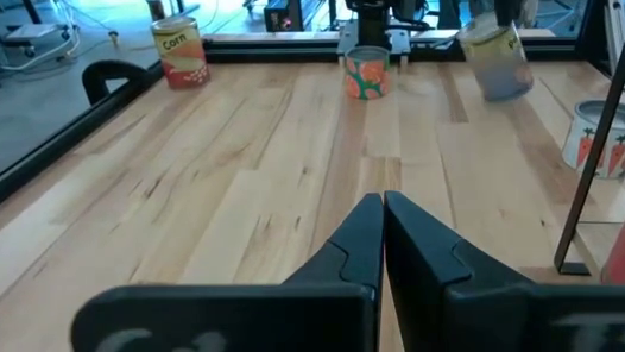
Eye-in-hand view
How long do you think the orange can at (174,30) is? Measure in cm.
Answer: 10.7
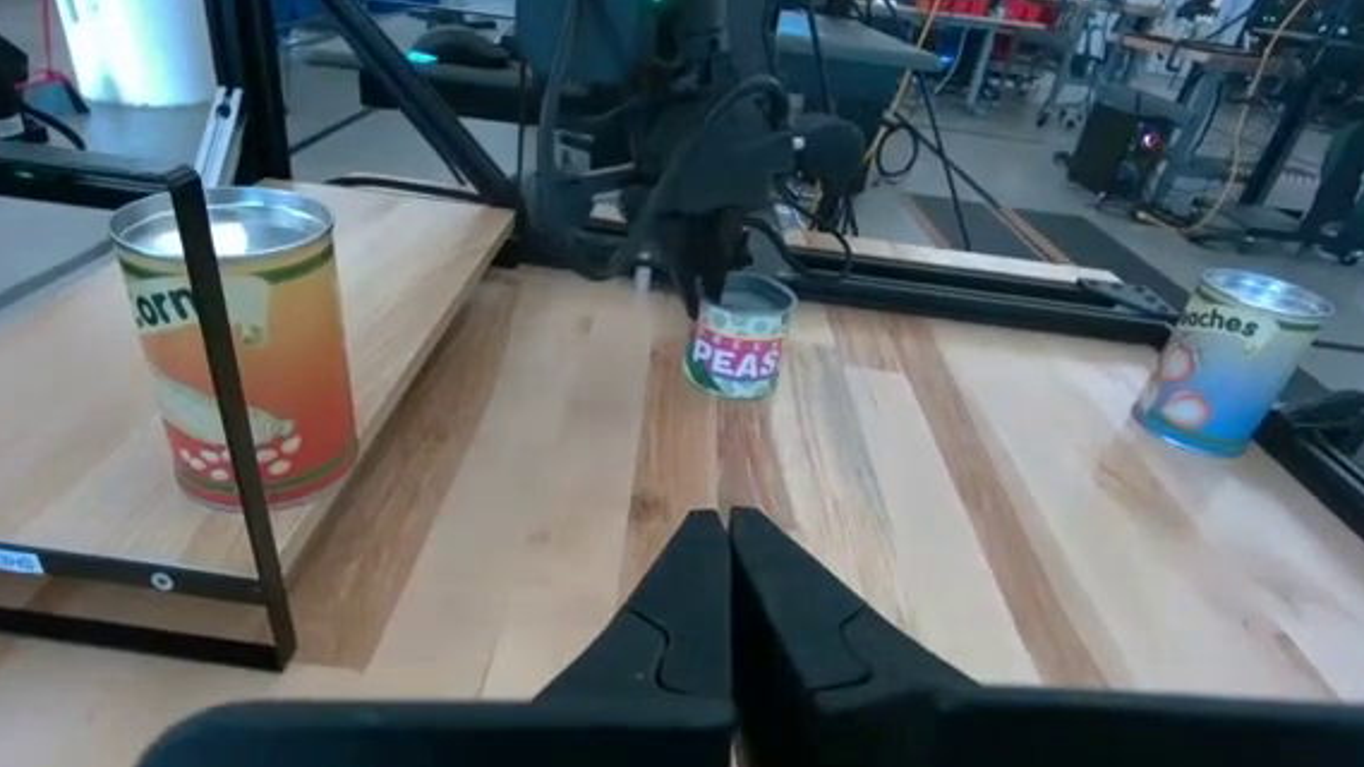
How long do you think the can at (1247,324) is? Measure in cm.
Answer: 11.1
